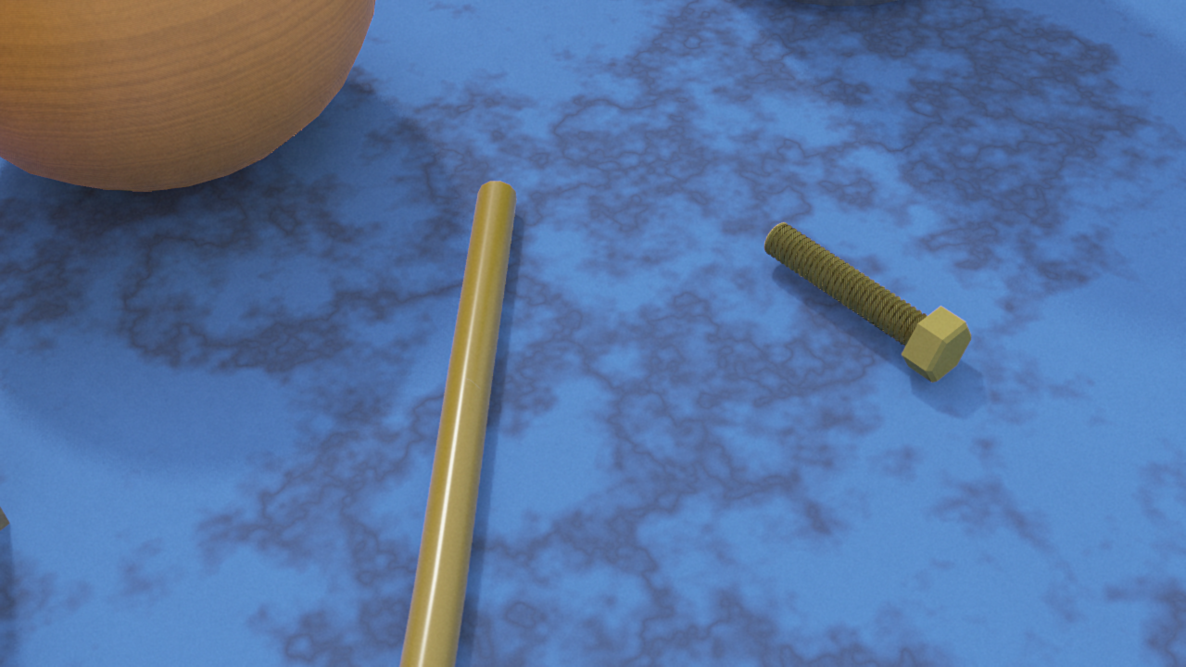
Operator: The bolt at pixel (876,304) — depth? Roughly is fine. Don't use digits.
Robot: Twenty centimetres.
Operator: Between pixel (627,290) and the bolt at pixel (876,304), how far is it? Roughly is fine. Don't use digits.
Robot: Four centimetres.
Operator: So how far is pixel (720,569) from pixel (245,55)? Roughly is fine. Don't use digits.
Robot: Ten centimetres.
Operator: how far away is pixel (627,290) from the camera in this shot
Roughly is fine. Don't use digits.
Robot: Twenty-one centimetres.
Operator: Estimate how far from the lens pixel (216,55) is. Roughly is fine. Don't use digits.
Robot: Nineteen centimetres.
